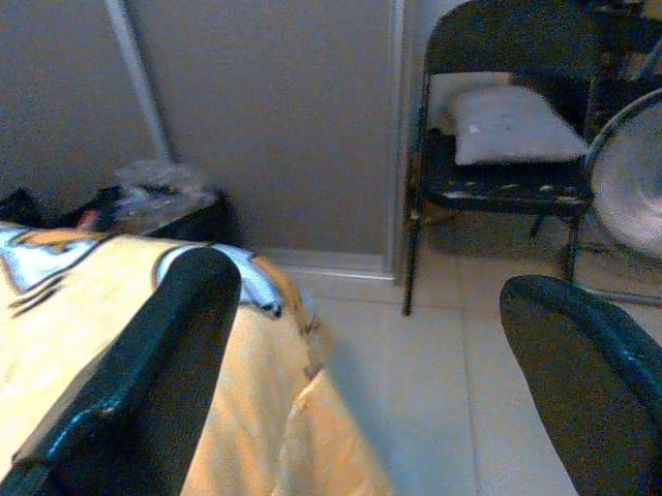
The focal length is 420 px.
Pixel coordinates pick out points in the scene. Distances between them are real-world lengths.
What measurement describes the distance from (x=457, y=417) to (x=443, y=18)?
91.0cm

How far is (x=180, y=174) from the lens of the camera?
1.057 meters

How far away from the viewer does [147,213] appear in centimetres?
98.7

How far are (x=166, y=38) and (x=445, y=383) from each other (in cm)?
98.3

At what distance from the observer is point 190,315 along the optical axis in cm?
7.4

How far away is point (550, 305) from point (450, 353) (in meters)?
0.946

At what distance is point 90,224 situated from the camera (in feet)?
3.288

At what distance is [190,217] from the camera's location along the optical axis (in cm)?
98.7

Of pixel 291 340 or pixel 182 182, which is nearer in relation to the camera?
pixel 291 340

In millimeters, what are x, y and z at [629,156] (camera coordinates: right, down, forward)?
(706, -221, 996)

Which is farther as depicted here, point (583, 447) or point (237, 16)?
point (237, 16)

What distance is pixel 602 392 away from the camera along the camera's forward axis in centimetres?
6.9

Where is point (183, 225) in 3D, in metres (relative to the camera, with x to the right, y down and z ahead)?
(-0.346, -0.052, 0.965)

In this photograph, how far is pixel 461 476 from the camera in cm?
77.5

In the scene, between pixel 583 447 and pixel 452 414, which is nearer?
pixel 583 447

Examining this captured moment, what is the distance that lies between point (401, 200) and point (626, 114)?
560 mm

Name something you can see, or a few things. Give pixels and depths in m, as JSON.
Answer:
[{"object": "blanket", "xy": [259, 414], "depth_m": 0.276}, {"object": "floor fan", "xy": [631, 186], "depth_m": 1.004}]

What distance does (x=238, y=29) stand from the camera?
89.1 cm
